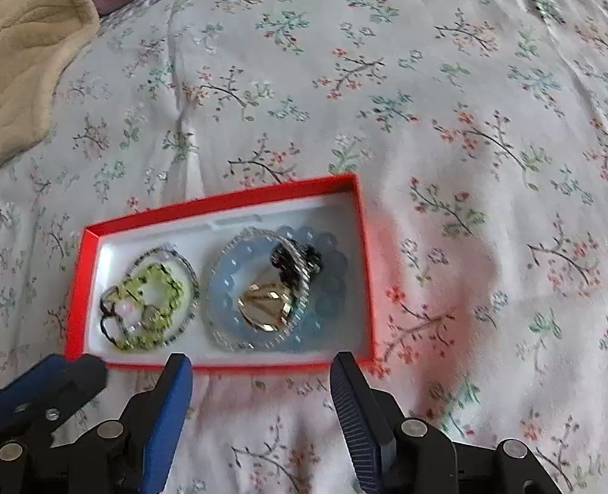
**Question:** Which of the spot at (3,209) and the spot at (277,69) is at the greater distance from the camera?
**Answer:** the spot at (3,209)

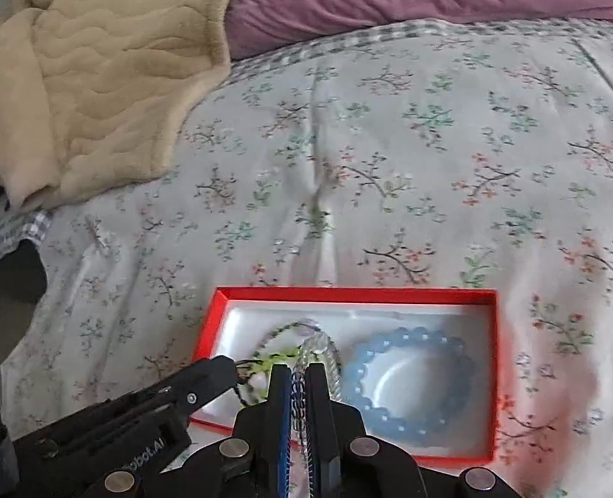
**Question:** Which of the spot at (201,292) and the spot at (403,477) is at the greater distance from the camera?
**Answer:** the spot at (201,292)

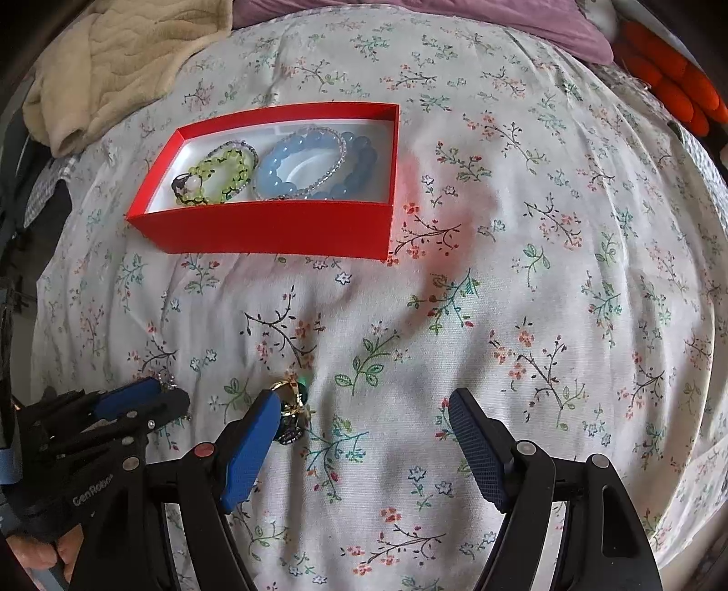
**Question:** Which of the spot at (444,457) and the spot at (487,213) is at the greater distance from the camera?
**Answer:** the spot at (487,213)

